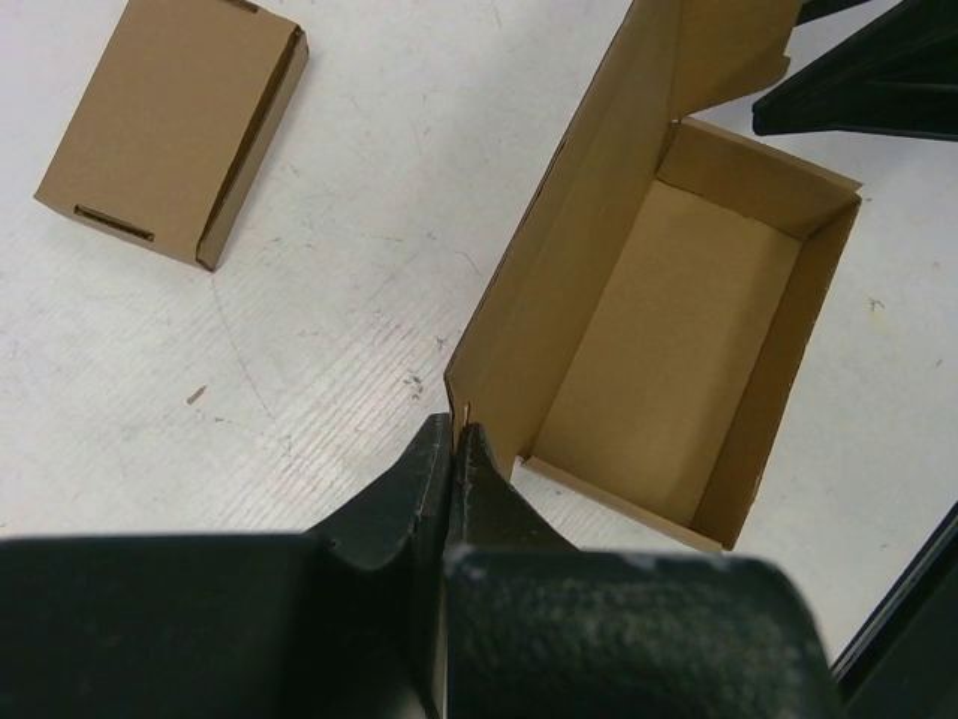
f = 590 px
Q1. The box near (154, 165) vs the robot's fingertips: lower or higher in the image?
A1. higher

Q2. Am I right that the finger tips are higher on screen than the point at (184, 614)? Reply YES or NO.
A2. YES

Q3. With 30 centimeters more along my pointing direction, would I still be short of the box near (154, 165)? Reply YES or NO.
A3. NO

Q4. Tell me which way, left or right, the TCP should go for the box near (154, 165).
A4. left

